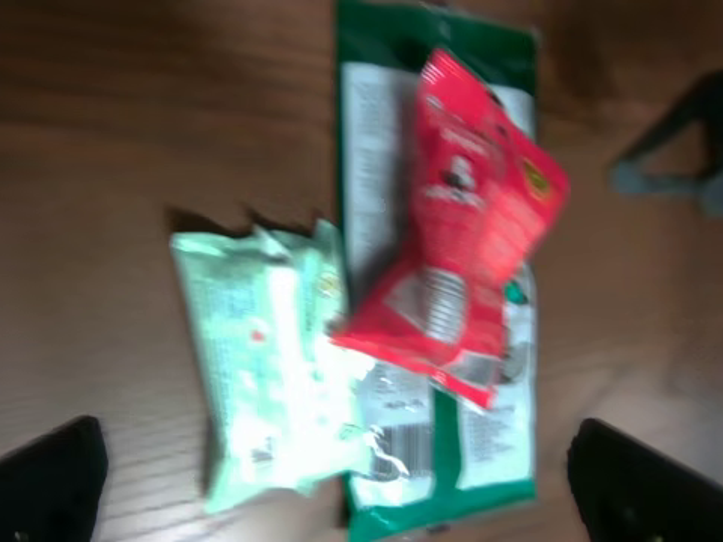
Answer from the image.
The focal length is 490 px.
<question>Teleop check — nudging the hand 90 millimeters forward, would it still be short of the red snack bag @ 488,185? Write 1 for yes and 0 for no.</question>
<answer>1</answer>
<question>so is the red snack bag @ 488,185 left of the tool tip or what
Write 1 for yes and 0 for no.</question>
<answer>0</answer>
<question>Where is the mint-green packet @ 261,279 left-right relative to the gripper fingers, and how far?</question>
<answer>32 millimeters to the left.</answer>
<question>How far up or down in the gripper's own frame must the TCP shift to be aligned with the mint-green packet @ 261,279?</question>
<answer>28 millimeters down.</answer>
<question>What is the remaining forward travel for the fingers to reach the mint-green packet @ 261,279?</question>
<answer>Around 126 millimeters.</answer>
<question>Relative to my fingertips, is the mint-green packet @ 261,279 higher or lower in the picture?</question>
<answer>Higher.</answer>
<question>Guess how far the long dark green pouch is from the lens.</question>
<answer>Around 282 millimeters.</answer>
